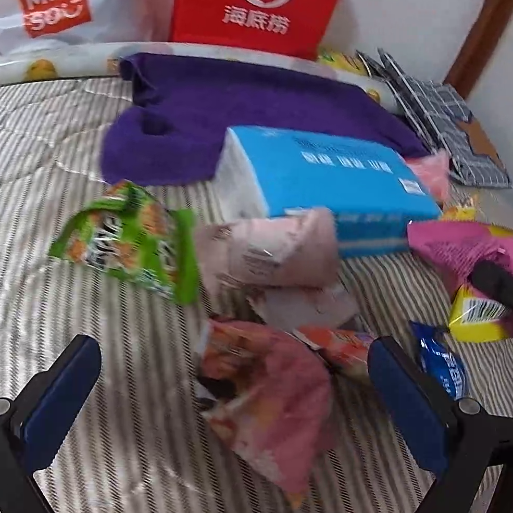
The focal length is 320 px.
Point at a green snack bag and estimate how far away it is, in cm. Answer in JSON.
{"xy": [132, 239], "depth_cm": 15.9}
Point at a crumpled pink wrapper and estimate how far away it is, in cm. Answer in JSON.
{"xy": [271, 400], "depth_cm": 10.7}
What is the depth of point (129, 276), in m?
0.171
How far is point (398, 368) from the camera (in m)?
0.082
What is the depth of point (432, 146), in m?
0.415
